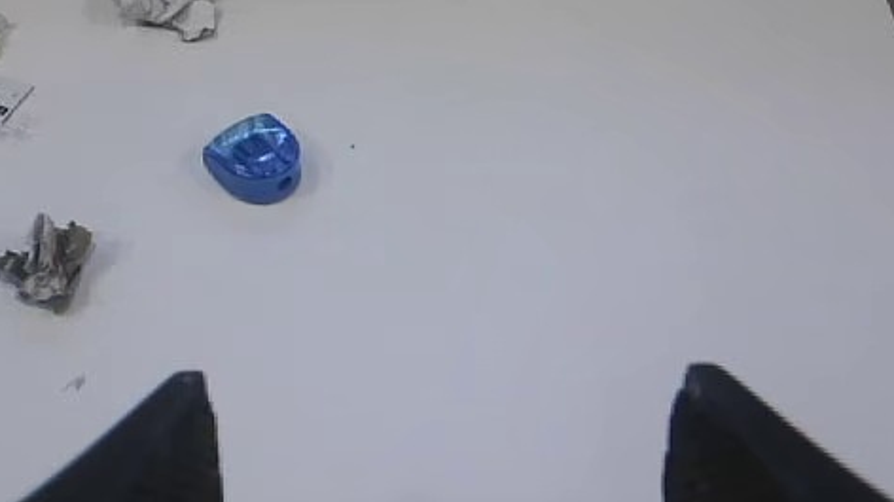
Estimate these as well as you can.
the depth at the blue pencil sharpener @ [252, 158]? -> approximately 0.406 meters
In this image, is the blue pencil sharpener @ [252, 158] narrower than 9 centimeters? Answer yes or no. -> yes
